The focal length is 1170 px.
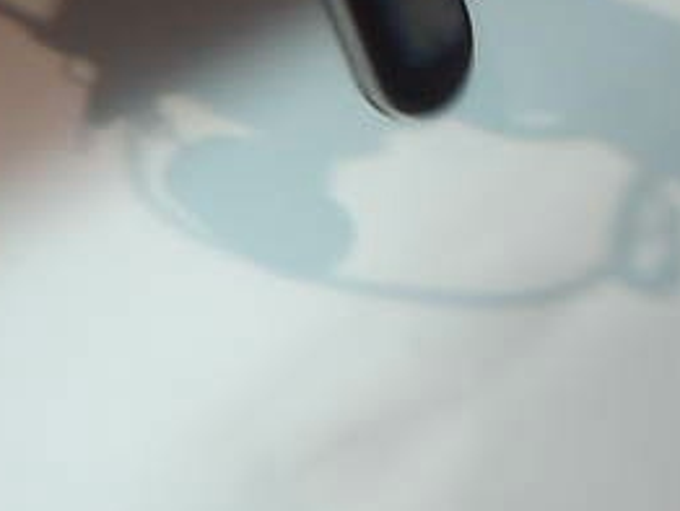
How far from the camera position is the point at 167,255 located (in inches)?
13.35

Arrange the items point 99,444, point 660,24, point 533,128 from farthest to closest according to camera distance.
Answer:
point 660,24 > point 533,128 > point 99,444

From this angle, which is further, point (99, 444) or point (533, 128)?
point (533, 128)

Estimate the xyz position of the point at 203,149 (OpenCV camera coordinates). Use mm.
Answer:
(-43, -34, 370)

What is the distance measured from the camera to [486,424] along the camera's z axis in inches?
12.28

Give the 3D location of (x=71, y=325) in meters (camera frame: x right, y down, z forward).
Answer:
(-0.074, 0.019, 0.319)

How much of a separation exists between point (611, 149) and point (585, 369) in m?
0.09

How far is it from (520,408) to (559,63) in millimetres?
150

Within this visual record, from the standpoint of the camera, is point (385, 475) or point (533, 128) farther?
point (533, 128)

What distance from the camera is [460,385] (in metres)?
0.32

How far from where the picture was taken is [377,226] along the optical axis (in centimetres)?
35.5

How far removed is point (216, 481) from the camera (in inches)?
11.46

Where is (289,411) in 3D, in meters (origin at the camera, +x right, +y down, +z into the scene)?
(-0.013, 0.041, 0.307)

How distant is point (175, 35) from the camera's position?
1.334 feet

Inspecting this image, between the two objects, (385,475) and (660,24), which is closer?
(385,475)

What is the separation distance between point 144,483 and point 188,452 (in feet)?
0.05

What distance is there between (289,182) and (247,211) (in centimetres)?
1.8

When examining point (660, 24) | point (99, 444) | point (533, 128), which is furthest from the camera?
point (660, 24)

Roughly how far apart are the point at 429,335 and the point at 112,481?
0.319 feet

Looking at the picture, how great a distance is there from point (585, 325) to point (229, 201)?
11.1cm

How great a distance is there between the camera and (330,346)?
0.32m

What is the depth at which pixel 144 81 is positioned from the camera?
0.39m

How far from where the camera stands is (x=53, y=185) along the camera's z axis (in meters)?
0.35
